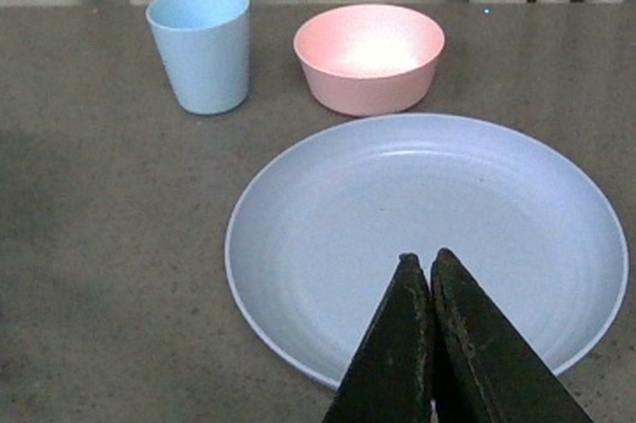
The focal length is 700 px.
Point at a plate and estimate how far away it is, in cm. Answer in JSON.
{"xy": [378, 188], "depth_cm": 45.8}
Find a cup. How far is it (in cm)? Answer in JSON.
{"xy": [183, 30], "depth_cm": 49.0}
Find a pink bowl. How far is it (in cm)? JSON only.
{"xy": [371, 53], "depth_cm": 59.9}
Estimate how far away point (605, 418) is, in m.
0.327
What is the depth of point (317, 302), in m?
0.381
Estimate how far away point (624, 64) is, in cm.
60.1
